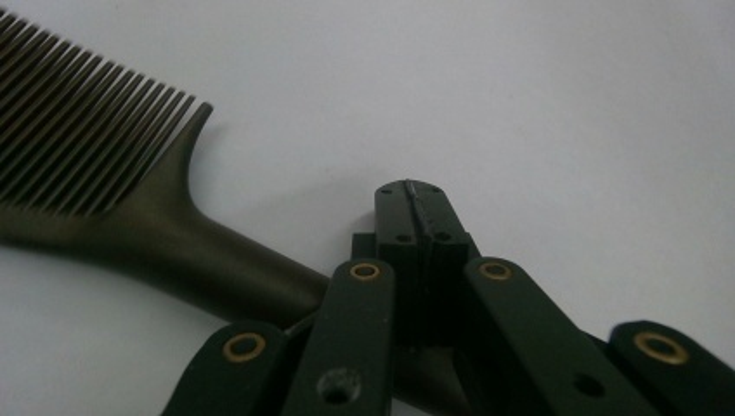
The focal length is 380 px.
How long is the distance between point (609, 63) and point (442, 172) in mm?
102

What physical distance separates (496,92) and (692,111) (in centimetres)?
10.5

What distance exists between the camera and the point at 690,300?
0.141 metres

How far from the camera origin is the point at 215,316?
0.083 metres

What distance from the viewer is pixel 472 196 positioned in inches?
4.87

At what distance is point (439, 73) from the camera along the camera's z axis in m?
0.133

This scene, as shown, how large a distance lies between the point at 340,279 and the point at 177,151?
0.053 m

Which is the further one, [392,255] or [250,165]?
[250,165]

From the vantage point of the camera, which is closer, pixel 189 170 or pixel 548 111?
pixel 189 170

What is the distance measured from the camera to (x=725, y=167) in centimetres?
16.6

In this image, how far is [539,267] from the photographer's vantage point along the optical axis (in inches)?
4.91

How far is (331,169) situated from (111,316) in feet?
0.219

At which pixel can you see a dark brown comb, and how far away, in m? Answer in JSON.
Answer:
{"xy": [111, 200], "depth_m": 0.079}

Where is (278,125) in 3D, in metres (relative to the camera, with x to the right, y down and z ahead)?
(-0.026, -0.024, 0.111)

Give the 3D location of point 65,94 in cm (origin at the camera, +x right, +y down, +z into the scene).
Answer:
(-6.7, -2.5, 8.3)

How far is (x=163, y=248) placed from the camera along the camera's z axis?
7.9 centimetres

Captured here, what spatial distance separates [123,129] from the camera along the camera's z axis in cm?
8.4

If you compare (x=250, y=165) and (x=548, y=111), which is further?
(x=548, y=111)
